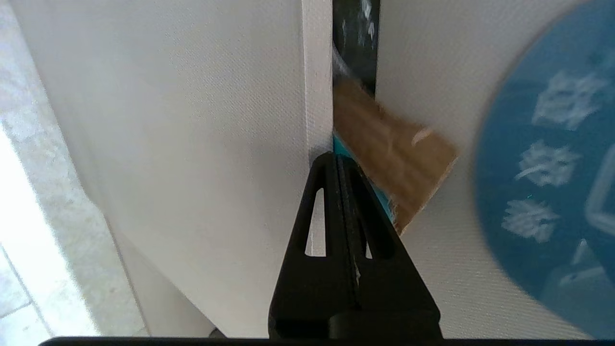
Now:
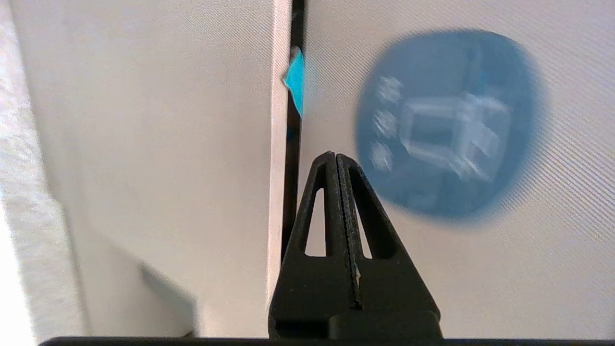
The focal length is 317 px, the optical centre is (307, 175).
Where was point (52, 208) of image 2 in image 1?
[89, 203]
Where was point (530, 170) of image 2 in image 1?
out of view
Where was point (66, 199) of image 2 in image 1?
[96, 199]
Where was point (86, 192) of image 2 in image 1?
[110, 196]
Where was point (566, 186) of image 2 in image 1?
out of view
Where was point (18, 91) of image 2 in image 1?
[33, 84]
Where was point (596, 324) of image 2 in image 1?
out of view
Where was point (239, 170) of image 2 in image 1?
[266, 211]
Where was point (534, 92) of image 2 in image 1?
out of view
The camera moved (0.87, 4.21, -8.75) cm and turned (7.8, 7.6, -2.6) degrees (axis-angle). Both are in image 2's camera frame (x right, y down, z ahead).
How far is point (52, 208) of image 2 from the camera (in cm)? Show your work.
In image 1: (89, 203)
Lens distortion: small
Without the rotation = (89, 203) rotated by (-7.8, -7.6, 2.6) degrees = (12, 241)
Shift in x = 12 - 52 = -40 px
Pixels from centre = 12 - 307 = -295 px
Depth = (focal length * move right - pixels from centre * move ahead) / shift = (317 * 0.87 - (-295) * (-8.75)) / (-40) = (275.79 - 2581.25) / (-40) = -2305.46 / (-40) = 57.6 cm
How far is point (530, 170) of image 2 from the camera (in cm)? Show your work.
In image 1: out of view, so can't triangulate
Depth ~ 13.1 cm
